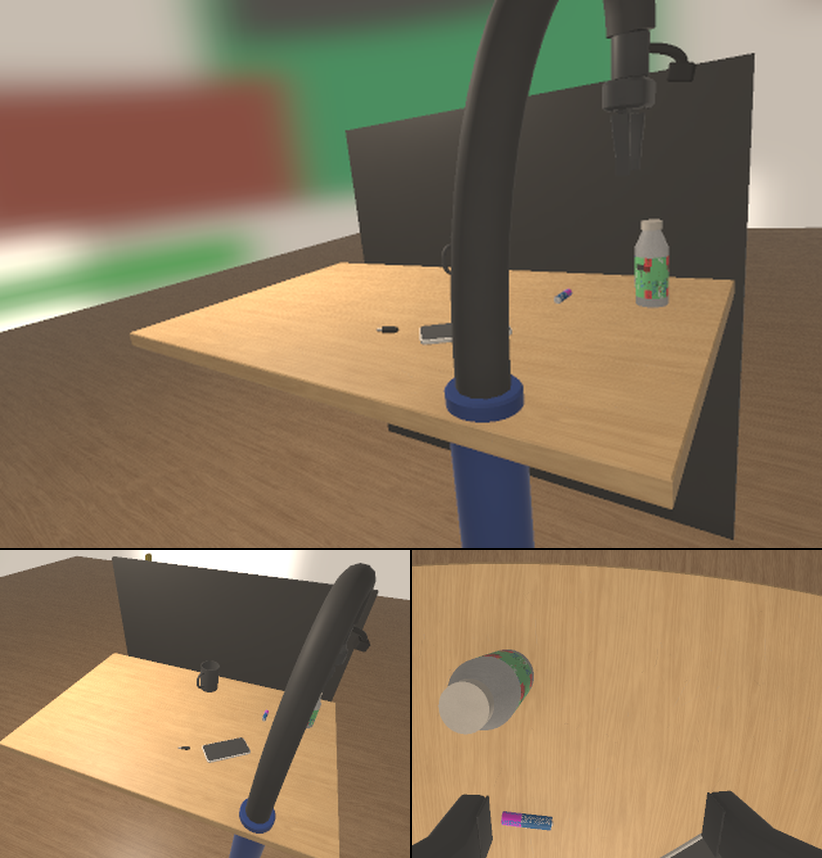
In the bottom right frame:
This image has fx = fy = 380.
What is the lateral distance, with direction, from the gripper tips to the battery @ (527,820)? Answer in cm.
Left 5.2 cm

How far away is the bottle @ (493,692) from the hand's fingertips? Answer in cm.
Around 12.1 cm

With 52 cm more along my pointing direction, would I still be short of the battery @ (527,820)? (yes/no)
No

